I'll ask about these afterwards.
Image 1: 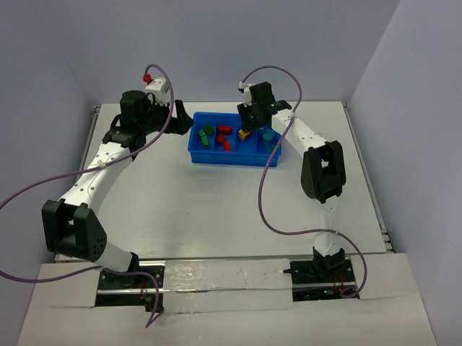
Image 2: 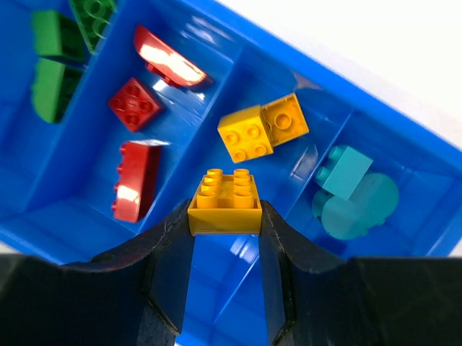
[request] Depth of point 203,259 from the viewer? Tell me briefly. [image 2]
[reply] Roughly 26.3 cm from the viewpoint.
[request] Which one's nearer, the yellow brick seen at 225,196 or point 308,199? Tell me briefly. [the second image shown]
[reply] The yellow brick seen at 225,196, I think.
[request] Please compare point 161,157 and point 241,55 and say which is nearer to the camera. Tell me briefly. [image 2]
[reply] Point 241,55, it seems.
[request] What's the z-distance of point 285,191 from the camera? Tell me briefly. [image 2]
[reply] Around 23.0 cm.
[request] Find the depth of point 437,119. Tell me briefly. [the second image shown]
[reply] Roughly 23.9 cm from the viewpoint.
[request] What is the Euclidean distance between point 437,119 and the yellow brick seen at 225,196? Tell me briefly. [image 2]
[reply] Best guess: 21.2 cm.
